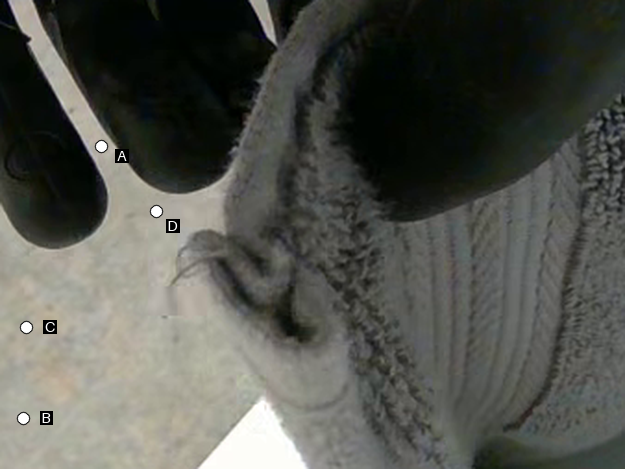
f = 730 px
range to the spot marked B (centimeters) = 61.3
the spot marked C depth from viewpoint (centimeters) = 61.8
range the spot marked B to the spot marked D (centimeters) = 21.6
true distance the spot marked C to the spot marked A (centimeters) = 17.4
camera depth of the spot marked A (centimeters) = 65.1
